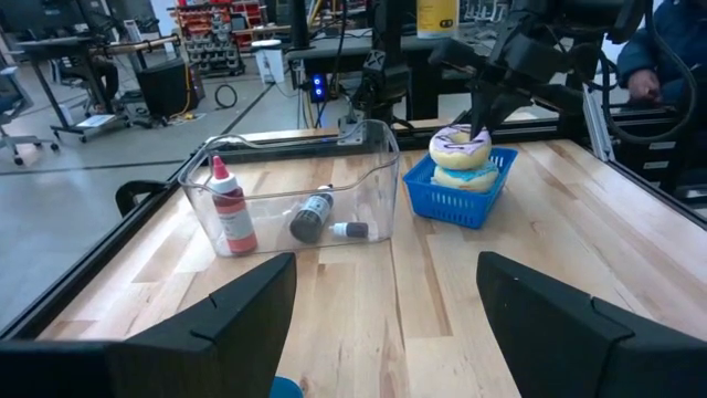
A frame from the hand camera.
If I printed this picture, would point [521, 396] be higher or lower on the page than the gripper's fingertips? lower
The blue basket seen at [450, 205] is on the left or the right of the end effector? right
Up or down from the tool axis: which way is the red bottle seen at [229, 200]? down
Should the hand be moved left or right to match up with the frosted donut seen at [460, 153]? right
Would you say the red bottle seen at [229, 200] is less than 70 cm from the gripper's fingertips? yes
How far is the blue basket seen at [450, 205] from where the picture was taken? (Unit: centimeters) about 44.6 cm
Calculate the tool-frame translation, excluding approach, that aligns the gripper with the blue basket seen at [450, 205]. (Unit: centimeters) right by 10.5 cm / down by 10.0 cm
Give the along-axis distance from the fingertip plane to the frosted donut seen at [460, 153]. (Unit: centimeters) about 34.1 cm
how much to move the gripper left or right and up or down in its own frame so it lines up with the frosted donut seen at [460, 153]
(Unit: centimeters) right by 11.7 cm / down by 3.8 cm
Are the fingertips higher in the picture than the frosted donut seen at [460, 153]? no
